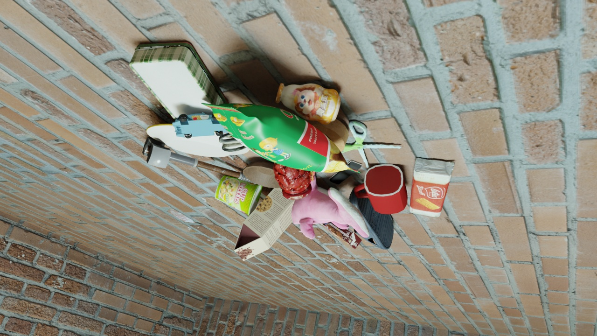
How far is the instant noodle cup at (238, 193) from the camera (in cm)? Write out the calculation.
Endpoints: (217, 185), (257, 202)
Real span ≈ 11.9 cm
Span in pixels = sqrt((257 - 217)^2 + (202 - 185)^2) = 43 px
Focal length ≈ 430 px
Distance = focal length * real span / span in pixels = 430 * 11.9 / 43 = 119.0 cm
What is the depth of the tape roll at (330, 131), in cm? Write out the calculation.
Endpoints: (308, 121), (342, 151)
Real span ≈ 8.9 cm
Span in pixels = sqrt((342 - 308)^2 + (151 - 121)^2) = 45 px
Distance = focal length * real span / span in pixels = 430 * 8.9 / 45 = 85.0 cm
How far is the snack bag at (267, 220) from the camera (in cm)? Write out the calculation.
Endpoints: (293, 200), (241, 259)
Real span ≈ 21.5 cm
Span in pixels = sqrt((293 - 241)^2 + (259 - 200)^2) = 79 px
Distance = focal length * real span / span in pixels = 430 * 21.5 / 79 = 117.0 cm
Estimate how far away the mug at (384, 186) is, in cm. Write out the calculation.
Endpoints: (354, 189), (406, 189)
Real span ≈ 11.8 cm
Span in pixels = 406 - 354 = 52 px
Distance = focal length * real span / span in pixels = 430 * 11.8 / 52 = 97.6 cm
